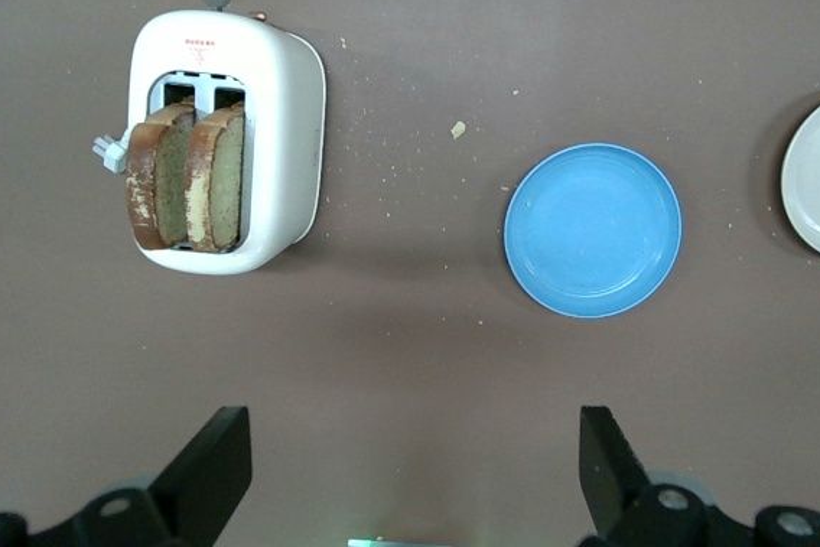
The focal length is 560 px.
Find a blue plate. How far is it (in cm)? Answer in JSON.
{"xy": [592, 230], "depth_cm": 63.8}
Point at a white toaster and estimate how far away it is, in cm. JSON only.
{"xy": [296, 143], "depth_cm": 50.6}
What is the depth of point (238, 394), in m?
0.671
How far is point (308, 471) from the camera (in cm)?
68.9
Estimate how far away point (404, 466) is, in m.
0.690
